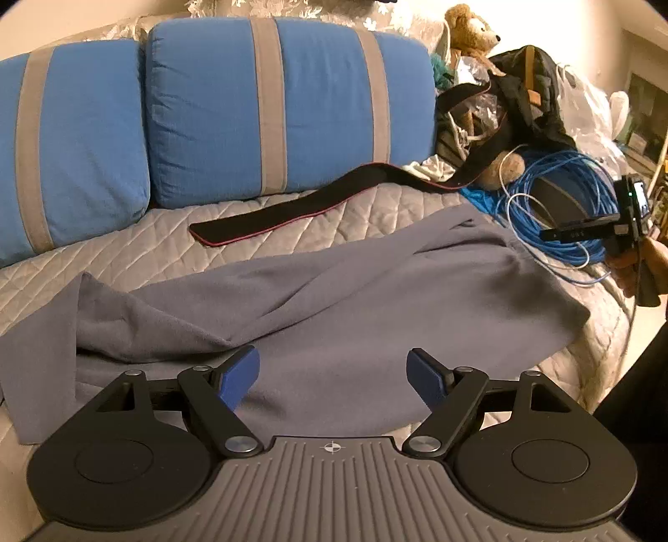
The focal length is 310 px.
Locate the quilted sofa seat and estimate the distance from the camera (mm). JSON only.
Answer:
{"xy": [138, 246], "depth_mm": 356}

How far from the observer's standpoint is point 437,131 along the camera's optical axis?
631 mm

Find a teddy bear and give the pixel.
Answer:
[471,29]

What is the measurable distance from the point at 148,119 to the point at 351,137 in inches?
13.75

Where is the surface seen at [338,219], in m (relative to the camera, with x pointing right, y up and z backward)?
(0.012, 0.095, -0.477)

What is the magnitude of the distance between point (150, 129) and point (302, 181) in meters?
0.270

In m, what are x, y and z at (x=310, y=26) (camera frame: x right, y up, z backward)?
(-0.037, 0.457, -0.415)

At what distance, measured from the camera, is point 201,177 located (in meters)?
0.424

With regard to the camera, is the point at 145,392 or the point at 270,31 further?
the point at 270,31

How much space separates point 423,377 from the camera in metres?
0.118

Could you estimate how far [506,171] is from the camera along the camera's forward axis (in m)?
0.580

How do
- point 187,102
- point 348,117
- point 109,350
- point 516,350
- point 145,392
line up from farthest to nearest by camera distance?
point 348,117, point 187,102, point 516,350, point 109,350, point 145,392

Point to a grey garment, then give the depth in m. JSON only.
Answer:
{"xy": [334, 300], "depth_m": 0.313}

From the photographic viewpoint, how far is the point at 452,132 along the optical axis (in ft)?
1.997

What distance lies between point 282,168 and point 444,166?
1.215 ft

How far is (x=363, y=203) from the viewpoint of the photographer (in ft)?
1.632

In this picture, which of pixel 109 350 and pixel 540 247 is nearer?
pixel 109 350

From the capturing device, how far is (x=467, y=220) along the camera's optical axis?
0.492 m

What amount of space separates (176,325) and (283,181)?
13.13 inches

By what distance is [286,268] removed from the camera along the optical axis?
1.052 feet
